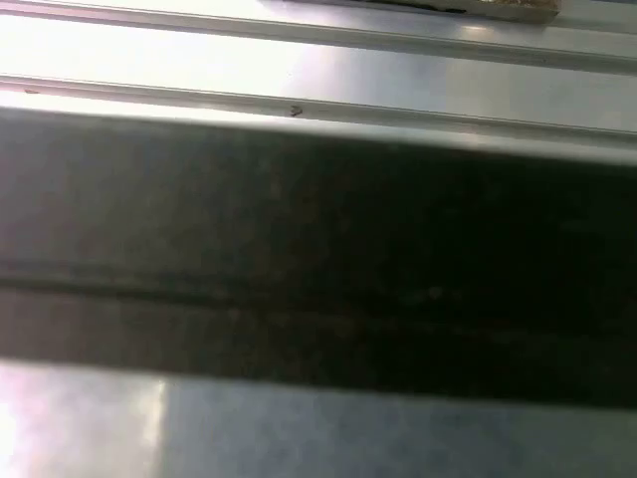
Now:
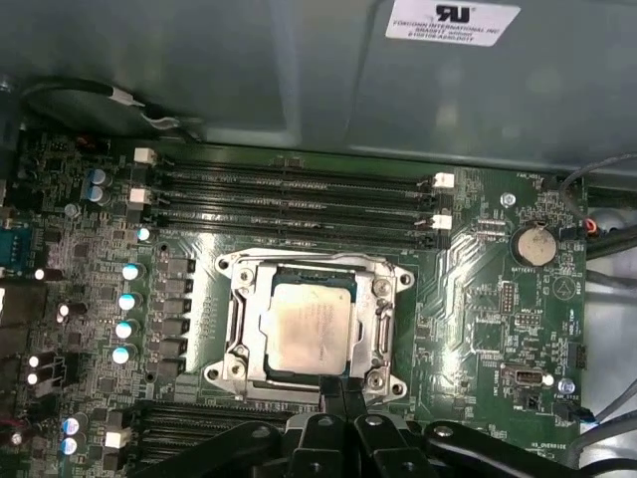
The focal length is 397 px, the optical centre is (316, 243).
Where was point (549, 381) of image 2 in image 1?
out of view
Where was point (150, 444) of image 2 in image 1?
out of view
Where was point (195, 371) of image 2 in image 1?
out of view
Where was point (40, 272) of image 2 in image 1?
out of view
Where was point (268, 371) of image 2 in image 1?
out of view
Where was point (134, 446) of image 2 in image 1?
out of view
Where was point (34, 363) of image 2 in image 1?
out of view
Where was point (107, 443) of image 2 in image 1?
out of view
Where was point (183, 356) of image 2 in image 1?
out of view
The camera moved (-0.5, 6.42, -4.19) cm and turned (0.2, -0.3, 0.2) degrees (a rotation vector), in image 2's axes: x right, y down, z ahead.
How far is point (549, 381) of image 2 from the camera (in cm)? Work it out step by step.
Same point in image 1: out of view, so can't triangulate
Estimated depth: about 19.1 cm
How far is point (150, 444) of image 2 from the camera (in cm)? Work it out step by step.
Same point in image 1: out of view, so can't triangulate
Estimated depth: about 19.2 cm
